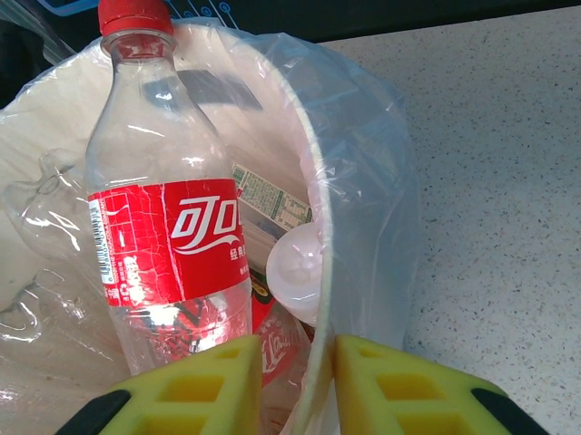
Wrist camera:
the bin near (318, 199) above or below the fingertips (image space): above
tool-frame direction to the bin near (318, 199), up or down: up
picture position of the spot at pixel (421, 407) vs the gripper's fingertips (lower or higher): lower
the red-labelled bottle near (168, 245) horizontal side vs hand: left
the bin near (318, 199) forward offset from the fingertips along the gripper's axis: 3cm
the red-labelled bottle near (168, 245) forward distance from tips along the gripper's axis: 5cm
